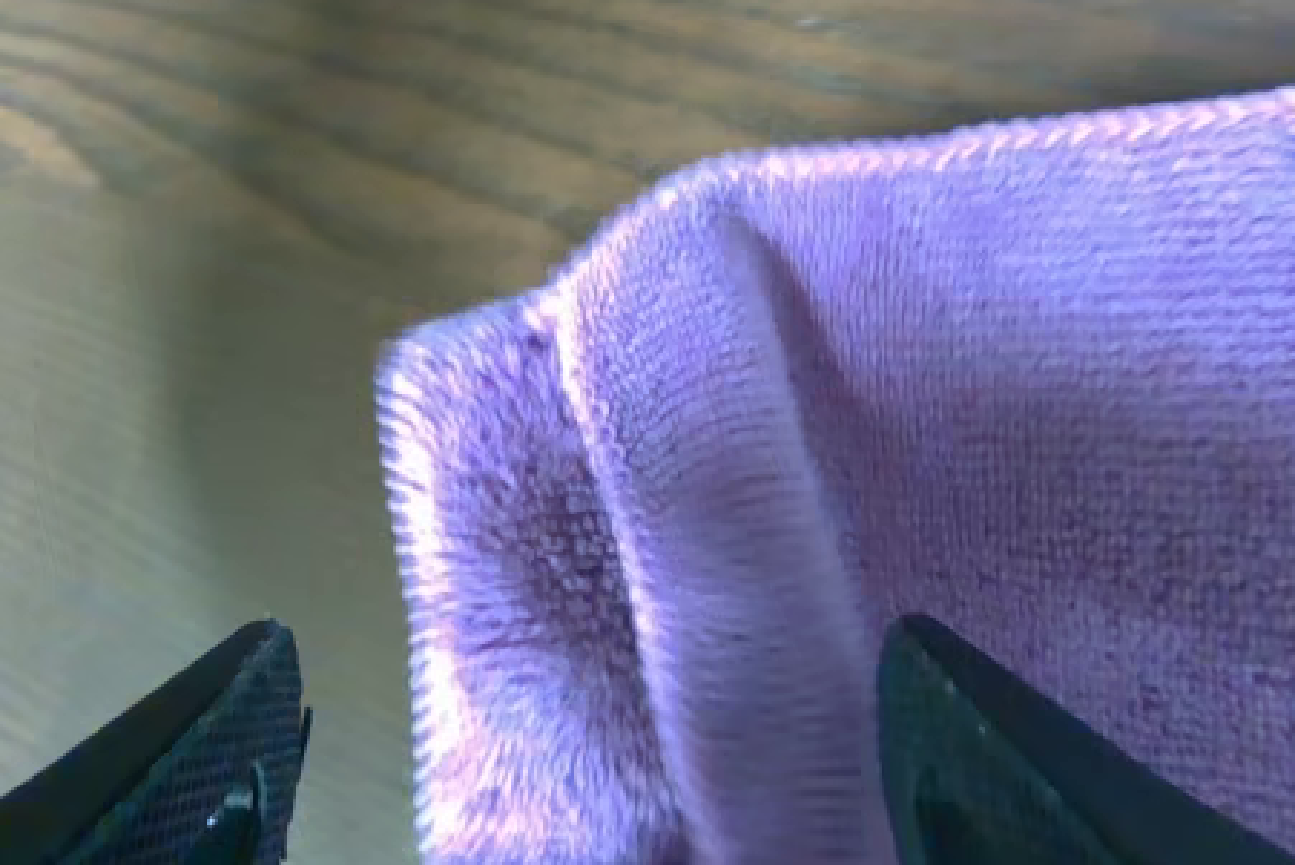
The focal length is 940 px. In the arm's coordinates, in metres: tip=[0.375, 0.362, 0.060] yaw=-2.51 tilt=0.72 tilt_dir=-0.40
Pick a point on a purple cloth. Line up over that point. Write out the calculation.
Purple cloth: pixel (1035, 380)
Where the gripper would land: (741, 624)
Offset right in the picture ≈ 0.047 m
Offset up in the picture ≈ 0.037 m
Picture right, in the arm's axes = (cos(yaw), sin(yaw)) = (cos(-2.51), sin(-2.51)) = (-0.807, -0.590)
Picture up, in the arm's axes = (-sin(yaw), cos(yaw)) = (0.590, -0.807)
Move = offset right · picture right + offset up · picture up = 0.047 · (-0.807, -0.590) + 0.037 · (0.590, -0.807) = (-0.016, -0.058) m
Goal = tip + move = (0.375, 0.362) + (-0.016, -0.058) = (0.359, 0.304) m
Length of the move = √((-0.016)² + (-0.058)²) = 0.060 m
Lined up already (within 0.02 m)? 0.060 ≥ 0.02, so no
